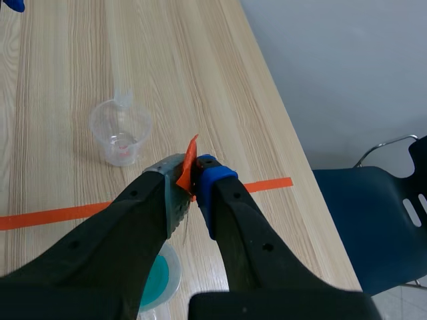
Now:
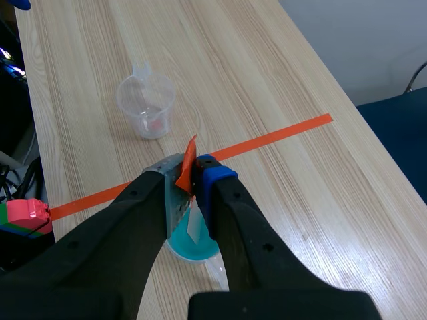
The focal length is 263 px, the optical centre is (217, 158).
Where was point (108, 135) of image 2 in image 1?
[70, 151]
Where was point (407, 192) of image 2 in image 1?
[345, 266]
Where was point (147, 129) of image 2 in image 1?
[114, 154]
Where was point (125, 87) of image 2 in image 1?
[102, 106]
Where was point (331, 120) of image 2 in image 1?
[292, 184]
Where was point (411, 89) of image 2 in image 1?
[361, 165]
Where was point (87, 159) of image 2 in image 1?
[40, 171]
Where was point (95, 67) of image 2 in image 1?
[75, 77]
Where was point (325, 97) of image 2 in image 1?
[290, 162]
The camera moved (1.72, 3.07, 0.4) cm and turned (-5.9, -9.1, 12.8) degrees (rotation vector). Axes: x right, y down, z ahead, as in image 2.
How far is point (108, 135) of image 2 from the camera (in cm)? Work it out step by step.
Match in image 1: (70, 151)
Lens distortion: small
Corrected for the turn = (70, 151) rotated by (5.9, 9.1, -12.8) degrees = (119, 152)
Shift in y = 152 − 135 = 17 px
Pixels from centre = 152 − 158 = -6 px
Depth = (focal length × move down − pixels from centre × move ahead) / shift = (263 × 3.07 − (-6) × 0.4) / 17 = (807.41 − (-2.4)) / 17 = 809.81 / 17 = 47.6 cm
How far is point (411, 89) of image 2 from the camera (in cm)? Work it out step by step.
Match in image 1: (361, 165)
Lens distortion: small
Corrected for the turn = (361, 165) rotated by (5.9, 9.1, -12.8) degrees = (417, 96)
Shift in y = 96 − 89 = 7 px, too small to triangulate
Depth ≈ 101.9 cm
